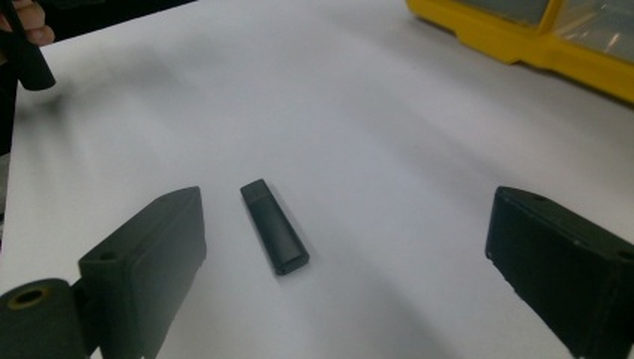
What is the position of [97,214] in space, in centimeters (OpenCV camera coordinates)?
(-13.9, 2.3, 20.6)

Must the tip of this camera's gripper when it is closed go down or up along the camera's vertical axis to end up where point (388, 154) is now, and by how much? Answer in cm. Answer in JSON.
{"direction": "up", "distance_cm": 2.2}

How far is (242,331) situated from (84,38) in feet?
1.399

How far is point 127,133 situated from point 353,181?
0.612 ft

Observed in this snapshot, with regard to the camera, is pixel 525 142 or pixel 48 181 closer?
pixel 525 142

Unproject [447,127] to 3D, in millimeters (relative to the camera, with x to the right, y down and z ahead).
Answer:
(89, -35, 219)

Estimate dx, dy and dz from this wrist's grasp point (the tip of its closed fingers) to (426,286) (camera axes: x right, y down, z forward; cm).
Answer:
(4.3, 4.4, 4.0)

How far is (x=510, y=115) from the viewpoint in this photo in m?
0.218

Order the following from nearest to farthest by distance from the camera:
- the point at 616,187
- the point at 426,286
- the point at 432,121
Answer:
the point at 426,286 → the point at 616,187 → the point at 432,121

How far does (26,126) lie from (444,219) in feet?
1.129

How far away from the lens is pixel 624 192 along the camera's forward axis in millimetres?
170

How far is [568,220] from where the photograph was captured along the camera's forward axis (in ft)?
0.243

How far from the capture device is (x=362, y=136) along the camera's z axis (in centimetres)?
22.4

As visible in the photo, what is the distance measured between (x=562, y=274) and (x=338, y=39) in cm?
29.5

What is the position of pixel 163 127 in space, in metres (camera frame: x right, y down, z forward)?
(-0.122, -0.041, 0.258)

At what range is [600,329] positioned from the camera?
0.064 metres

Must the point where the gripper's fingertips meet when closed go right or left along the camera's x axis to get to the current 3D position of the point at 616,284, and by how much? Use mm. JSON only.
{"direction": "right", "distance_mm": 47}

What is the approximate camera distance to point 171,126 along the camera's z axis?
10.16 inches

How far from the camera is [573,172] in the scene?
18.2 centimetres

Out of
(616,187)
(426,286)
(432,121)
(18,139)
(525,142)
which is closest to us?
(426,286)

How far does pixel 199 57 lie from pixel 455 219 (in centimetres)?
28.8

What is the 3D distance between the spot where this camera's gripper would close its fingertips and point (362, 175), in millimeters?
91

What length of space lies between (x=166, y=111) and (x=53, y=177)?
9.4cm

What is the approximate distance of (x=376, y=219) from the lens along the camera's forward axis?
0.588ft

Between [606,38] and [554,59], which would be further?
[554,59]

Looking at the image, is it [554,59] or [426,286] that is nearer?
[426,286]

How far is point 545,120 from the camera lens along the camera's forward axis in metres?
0.212
